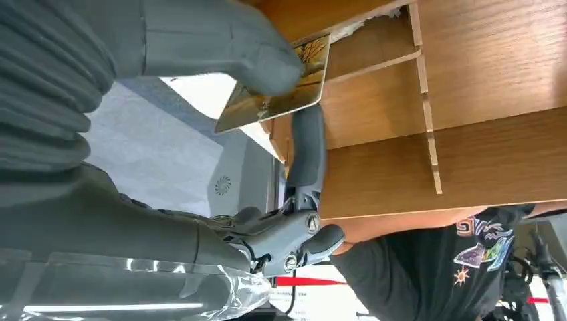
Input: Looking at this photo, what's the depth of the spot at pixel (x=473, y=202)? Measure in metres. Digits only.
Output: 0.200
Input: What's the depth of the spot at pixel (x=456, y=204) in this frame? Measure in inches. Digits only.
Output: 8.1
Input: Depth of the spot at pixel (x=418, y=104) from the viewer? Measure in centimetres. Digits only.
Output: 22.8
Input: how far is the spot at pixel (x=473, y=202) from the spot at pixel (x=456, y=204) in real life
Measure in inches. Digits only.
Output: 0.4
